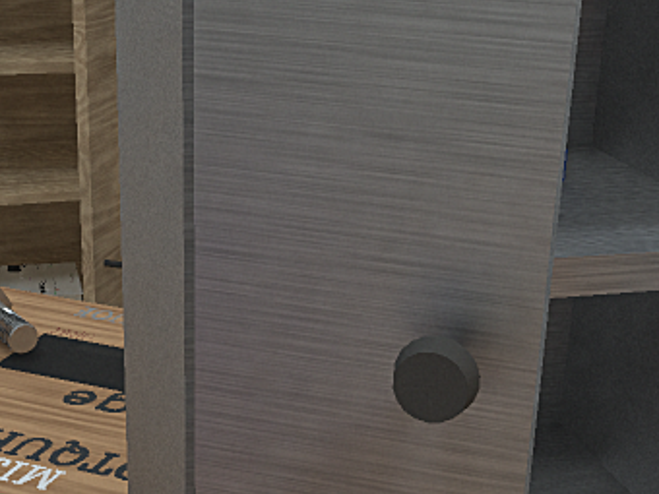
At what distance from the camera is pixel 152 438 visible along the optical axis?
558 mm

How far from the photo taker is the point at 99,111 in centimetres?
146.8

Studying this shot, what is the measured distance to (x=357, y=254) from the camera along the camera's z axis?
0.421 m

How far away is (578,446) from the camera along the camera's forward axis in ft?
2.269

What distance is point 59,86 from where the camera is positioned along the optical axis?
1.927 meters

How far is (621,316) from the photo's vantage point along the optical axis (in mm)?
647
